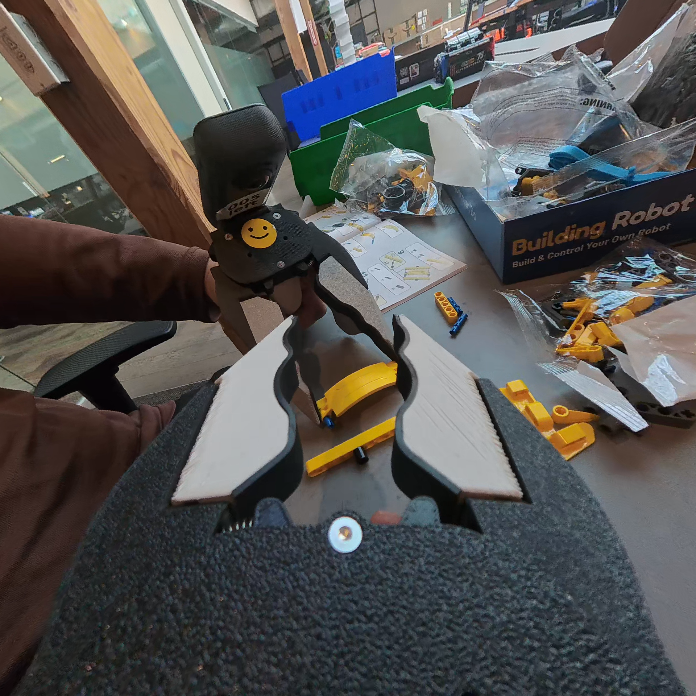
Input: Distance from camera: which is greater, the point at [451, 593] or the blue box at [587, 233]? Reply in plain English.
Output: Of the point at [451, 593] and the blue box at [587, 233], the more remote from the camera is the blue box at [587, 233].
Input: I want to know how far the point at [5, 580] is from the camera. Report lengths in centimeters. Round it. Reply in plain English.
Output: The point at [5, 580] appears at a camera distance of 21 cm.
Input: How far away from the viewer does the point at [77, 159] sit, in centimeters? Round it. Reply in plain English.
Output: The distance between the lens and the point at [77, 159] is 302 cm.
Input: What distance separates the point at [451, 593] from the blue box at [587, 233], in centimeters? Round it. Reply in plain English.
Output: The point at [451, 593] and the blue box at [587, 233] are 27 cm apart.
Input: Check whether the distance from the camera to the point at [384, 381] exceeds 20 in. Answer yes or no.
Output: no
